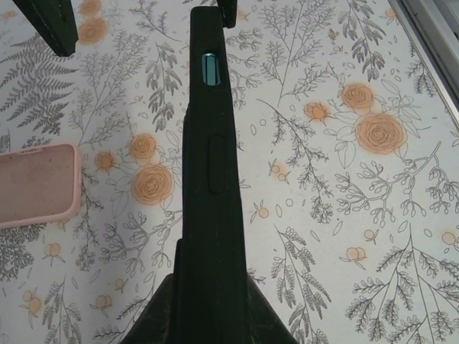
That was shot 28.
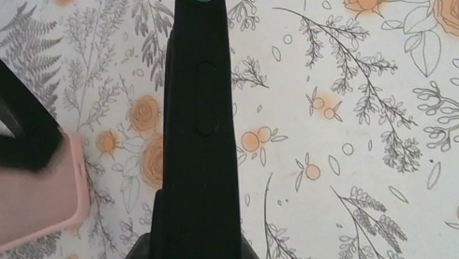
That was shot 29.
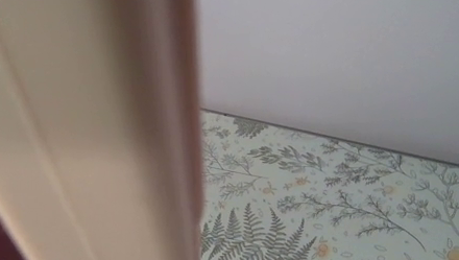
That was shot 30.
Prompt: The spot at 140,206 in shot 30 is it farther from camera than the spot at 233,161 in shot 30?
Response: no

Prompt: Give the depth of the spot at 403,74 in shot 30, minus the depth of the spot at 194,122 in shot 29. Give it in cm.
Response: 37.2 cm

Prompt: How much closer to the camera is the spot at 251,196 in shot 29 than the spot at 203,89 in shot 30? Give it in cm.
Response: 41.7 cm

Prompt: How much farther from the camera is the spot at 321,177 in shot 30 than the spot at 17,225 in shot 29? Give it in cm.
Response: 21.4 cm

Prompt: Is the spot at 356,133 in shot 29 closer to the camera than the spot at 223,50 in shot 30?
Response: yes

